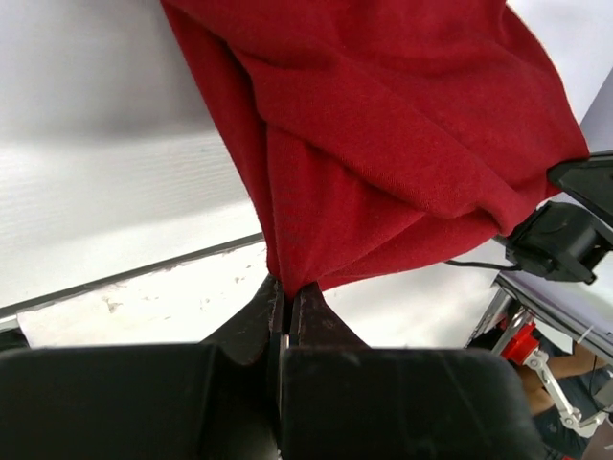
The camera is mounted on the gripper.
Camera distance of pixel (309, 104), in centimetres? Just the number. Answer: 13.7
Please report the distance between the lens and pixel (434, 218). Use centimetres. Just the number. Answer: 18.0
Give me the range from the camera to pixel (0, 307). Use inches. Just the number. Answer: 7.9
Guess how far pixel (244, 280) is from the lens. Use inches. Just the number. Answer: 12.1
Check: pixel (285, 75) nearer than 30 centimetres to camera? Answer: Yes.
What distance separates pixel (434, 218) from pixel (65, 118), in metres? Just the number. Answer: 0.179
